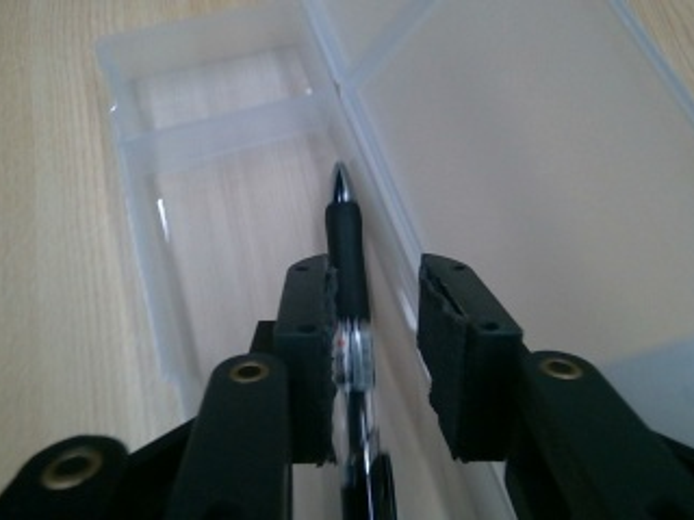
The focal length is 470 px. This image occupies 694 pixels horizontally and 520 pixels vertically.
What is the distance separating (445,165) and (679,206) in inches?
3.28

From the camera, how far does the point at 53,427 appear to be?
0.13 metres

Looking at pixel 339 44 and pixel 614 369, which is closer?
pixel 614 369

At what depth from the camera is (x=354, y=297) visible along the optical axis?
13.1cm

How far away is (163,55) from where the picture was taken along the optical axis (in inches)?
6.90

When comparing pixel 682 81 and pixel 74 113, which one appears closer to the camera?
pixel 74 113

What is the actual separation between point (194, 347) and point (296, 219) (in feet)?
0.17

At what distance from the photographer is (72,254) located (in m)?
0.15

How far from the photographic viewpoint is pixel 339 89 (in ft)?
0.57

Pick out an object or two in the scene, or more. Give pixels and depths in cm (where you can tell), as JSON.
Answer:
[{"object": "pen", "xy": [348, 254], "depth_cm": 13.6}, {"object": "clear box", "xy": [235, 120]}]

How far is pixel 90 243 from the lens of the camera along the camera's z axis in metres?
0.15

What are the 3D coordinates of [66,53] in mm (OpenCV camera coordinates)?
(-106, -78, 173)

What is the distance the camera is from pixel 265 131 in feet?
0.55

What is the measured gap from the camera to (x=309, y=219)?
0.512 ft

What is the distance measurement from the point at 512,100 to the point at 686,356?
104mm

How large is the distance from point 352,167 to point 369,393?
7.7 centimetres

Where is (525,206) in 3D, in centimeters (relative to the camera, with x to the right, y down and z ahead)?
(6.1, -1.8, 16.3)
